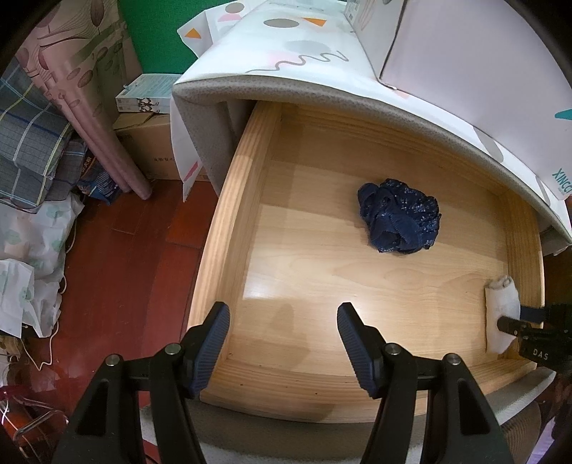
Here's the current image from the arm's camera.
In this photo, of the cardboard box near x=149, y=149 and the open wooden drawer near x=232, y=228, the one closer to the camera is the open wooden drawer.
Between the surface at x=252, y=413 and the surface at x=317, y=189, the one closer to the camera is the surface at x=252, y=413.
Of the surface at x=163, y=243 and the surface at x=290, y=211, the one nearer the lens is the surface at x=290, y=211.
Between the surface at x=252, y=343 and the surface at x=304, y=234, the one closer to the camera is the surface at x=252, y=343.
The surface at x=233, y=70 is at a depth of 9.0 cm.
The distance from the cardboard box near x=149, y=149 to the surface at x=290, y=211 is 45.8 cm.
